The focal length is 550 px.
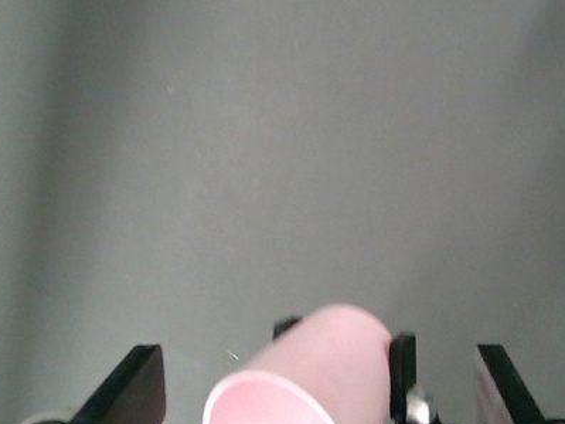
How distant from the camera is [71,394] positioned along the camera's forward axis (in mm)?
909

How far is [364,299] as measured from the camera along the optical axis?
2.276 feet

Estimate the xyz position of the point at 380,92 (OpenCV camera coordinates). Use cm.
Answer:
(10.5, -12.8, 57.4)

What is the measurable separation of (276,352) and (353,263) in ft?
1.411

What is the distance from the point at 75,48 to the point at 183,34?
131 millimetres

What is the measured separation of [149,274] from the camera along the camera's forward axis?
2.491 ft

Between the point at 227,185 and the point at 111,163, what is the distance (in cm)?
14.8

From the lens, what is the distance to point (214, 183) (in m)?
0.671

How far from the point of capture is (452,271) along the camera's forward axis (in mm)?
647

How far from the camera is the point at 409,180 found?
2.005 ft

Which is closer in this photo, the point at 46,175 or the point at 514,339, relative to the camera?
the point at 514,339

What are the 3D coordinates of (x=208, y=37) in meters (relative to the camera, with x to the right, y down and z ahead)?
(-0.079, -0.189, 0.594)

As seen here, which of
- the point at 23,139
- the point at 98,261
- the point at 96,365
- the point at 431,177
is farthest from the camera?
the point at 96,365

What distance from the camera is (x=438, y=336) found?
691 millimetres

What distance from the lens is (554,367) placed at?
66.8cm

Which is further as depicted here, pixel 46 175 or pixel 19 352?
pixel 19 352

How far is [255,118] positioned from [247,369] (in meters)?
0.417
